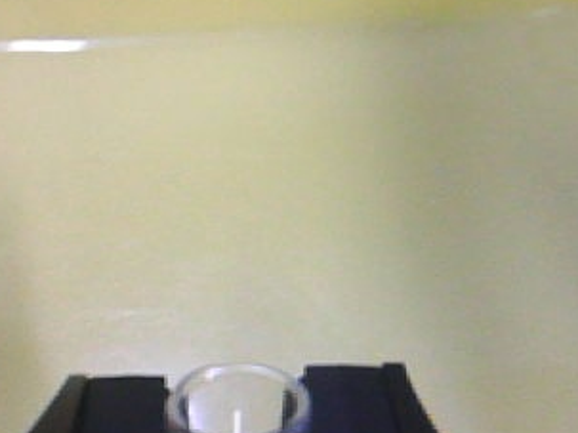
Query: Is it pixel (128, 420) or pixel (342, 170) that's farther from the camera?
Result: Pixel (342, 170)
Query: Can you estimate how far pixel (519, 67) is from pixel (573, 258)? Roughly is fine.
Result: Approx. 5 centimeters
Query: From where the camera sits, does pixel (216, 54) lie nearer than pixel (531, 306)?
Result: Yes
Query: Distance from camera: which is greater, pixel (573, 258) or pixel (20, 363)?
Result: Pixel (573, 258)
